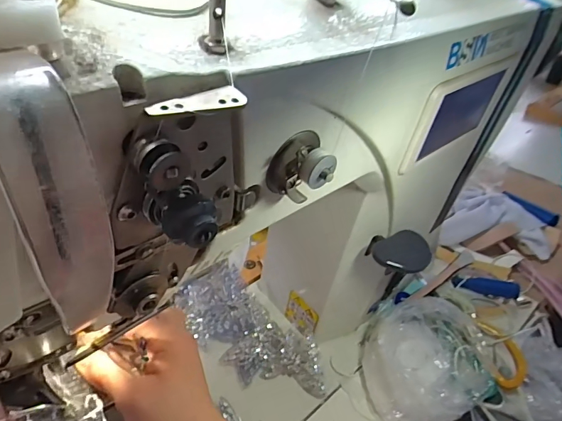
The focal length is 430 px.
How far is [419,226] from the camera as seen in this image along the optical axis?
1.720ft

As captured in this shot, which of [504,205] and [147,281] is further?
[504,205]

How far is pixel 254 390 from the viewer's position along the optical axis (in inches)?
20.45

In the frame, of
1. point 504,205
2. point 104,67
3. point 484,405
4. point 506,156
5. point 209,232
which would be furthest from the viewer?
point 506,156

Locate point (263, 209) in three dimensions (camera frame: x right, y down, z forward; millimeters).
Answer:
(-10, -1, 245)

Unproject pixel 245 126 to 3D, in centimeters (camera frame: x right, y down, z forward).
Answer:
(-1.6, -3.9, 19.5)

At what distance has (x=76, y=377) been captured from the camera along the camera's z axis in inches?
11.93

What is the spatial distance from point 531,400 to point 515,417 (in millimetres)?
51

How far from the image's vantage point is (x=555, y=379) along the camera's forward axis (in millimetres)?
530

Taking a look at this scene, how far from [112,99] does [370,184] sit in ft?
0.80

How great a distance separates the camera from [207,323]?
21.22 inches

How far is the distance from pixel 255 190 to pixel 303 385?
34.8 centimetres

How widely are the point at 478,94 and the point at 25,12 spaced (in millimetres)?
327

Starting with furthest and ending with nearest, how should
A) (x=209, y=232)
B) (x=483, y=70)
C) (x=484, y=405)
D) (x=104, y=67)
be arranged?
(x=484, y=405) > (x=483, y=70) > (x=209, y=232) > (x=104, y=67)

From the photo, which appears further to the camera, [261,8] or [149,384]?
[149,384]

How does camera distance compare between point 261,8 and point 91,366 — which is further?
point 91,366

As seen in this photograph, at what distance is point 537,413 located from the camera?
528 millimetres

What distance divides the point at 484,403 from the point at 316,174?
42.7 centimetres

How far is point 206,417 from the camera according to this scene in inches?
11.75

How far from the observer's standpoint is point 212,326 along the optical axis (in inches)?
21.15

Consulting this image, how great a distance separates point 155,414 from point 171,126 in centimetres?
20.3

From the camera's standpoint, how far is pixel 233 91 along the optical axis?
0.553 feet

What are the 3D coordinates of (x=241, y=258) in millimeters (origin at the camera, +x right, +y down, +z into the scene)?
(-53, 64, 581)
